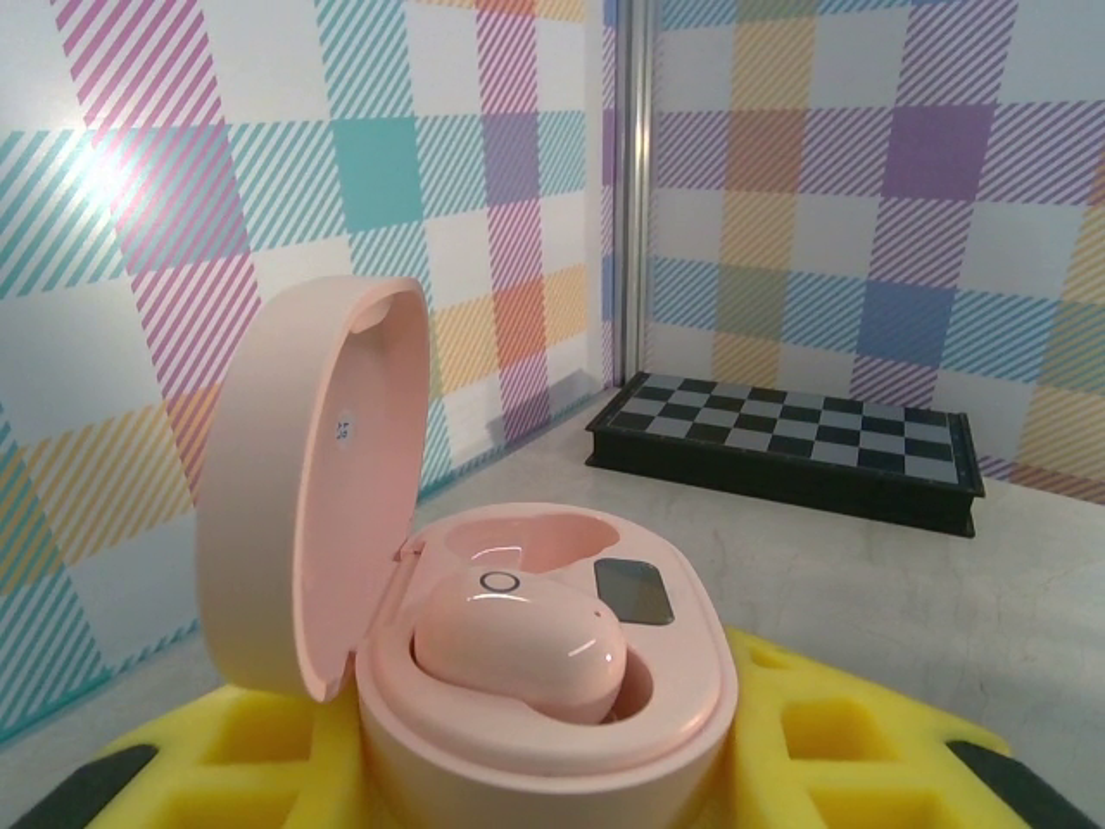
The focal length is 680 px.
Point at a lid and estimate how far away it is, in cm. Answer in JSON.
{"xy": [342, 474], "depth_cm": 8.7}
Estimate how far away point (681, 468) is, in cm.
66.9
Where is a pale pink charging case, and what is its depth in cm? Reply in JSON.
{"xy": [301, 370], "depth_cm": 5.4}
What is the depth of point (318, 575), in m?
0.08
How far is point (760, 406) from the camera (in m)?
0.73
